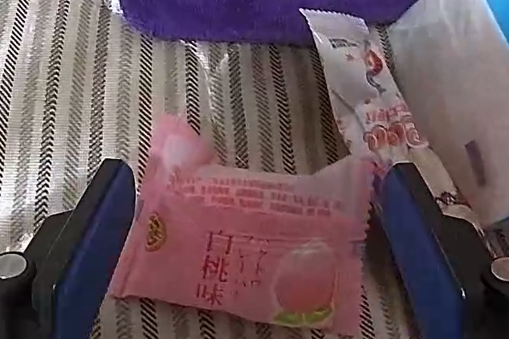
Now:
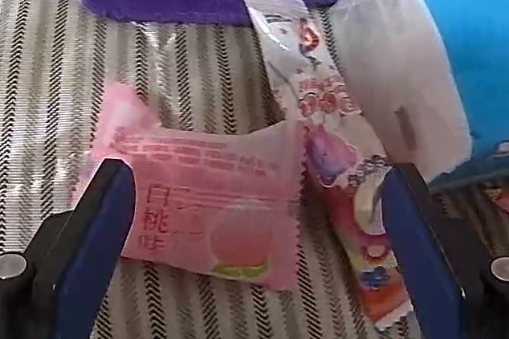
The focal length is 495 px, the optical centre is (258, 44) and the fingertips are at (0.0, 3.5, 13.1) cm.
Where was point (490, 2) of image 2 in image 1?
out of view
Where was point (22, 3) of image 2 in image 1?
[59, 19]
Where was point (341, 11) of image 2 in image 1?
[402, 32]
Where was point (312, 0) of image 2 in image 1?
[372, 19]
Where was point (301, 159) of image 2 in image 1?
[368, 197]
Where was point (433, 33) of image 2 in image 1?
out of view
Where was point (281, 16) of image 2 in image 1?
[346, 40]
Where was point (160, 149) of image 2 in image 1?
[221, 191]
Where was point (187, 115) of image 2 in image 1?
[243, 151]
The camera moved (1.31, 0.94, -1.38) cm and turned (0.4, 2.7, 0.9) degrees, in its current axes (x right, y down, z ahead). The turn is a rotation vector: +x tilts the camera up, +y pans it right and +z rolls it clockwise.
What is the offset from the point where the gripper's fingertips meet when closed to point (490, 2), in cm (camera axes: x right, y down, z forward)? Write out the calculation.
In image 1: out of view, so can't triangulate
Estimated depth ≈ 15.8 cm
Right of the camera ≈ 8.0 cm
Down from the camera ≈ -1.5 cm
Offset = (right, down, depth) − fingertips = (8.0, -1.5, 15.8) − (0.0, 3.5, 13.1) = (8.0, -5.0, 2.7) cm
Between the fingers? no
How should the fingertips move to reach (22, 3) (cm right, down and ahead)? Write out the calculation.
In image 1: (59, 19)
Lens distortion: too large to triangulate
Estimated depth ≈ 17.9 cm
Right of the camera ≈ -9.3 cm
Down from the camera ≈ -1.6 cm
Offset = (right, down, depth) − fingertips = (-9.3, -1.6, 17.9) − (0.0, 3.5, 13.1) = (-9.3, -5.1, 4.8) cm
Between the fingers? no
